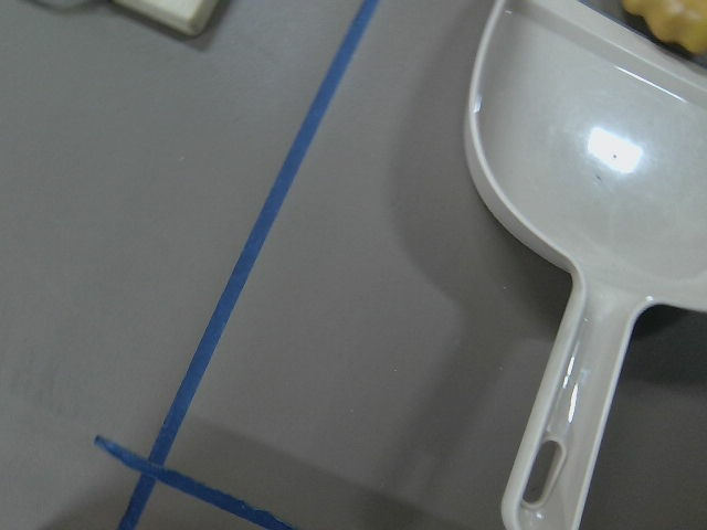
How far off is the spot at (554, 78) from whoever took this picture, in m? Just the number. 0.318
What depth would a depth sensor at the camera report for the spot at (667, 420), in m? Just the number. 0.307
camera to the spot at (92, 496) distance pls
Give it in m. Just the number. 0.297
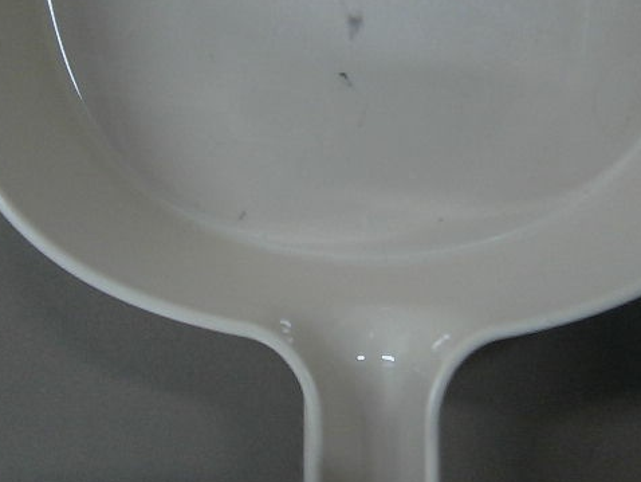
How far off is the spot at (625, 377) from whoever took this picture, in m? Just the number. 0.195
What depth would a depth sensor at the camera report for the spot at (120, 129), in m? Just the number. 0.194
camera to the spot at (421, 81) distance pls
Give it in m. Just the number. 0.184
